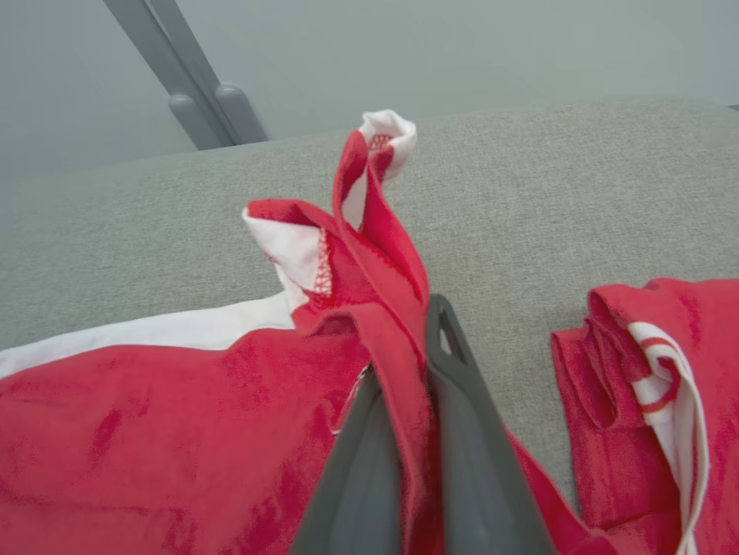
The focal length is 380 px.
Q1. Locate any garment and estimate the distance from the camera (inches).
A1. (145, 431), 6.6 in

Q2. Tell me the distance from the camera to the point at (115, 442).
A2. 6.6 in

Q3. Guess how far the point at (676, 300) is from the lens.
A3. 6.0 in

